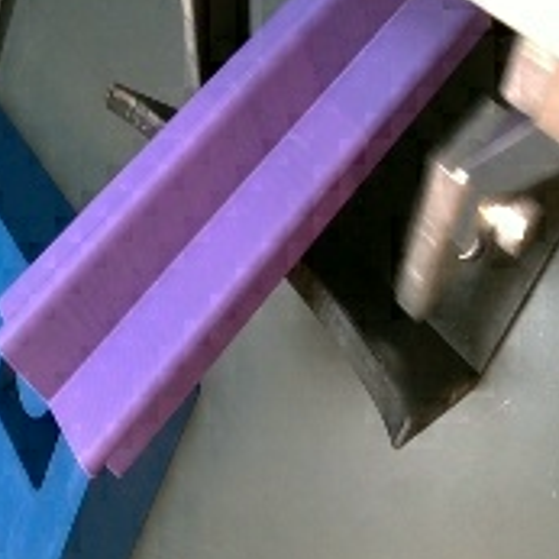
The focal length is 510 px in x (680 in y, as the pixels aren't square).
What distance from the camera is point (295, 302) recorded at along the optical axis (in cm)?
21.0

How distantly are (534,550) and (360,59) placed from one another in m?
0.13

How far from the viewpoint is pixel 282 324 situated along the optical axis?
0.699 feet

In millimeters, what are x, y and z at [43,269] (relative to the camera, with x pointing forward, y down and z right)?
(110, -2, -52)

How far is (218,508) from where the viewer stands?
0.756 ft

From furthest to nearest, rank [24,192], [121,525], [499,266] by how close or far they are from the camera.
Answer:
1. [24,192]
2. [121,525]
3. [499,266]

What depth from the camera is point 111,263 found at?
112 millimetres

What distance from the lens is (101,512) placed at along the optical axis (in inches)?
8.67

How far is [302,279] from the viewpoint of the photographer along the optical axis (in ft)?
0.46

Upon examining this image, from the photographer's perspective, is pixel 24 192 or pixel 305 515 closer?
pixel 305 515

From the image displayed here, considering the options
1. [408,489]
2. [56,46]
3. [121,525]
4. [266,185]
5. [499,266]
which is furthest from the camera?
[56,46]

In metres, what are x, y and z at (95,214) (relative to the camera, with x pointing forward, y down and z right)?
(0.113, -0.011, -0.041)

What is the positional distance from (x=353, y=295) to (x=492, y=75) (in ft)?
0.24

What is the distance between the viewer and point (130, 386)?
110 mm

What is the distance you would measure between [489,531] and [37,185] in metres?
0.26

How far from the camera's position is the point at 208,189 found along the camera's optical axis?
12.1cm

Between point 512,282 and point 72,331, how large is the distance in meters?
0.13

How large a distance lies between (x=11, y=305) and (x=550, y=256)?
152 millimetres

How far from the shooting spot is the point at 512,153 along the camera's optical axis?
9.8 cm

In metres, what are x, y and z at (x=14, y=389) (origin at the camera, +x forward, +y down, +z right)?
(0.252, 0.041, -0.133)

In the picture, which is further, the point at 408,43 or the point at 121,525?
the point at 121,525

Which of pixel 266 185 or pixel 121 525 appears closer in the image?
pixel 266 185

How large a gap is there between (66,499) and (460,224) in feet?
0.59
